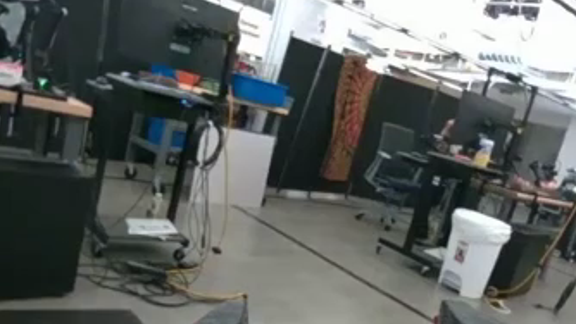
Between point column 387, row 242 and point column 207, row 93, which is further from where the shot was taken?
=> point column 387, row 242
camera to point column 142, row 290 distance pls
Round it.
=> 9 ft
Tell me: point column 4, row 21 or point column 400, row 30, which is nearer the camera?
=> point column 4, row 21
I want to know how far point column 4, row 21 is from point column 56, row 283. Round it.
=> 5 ft
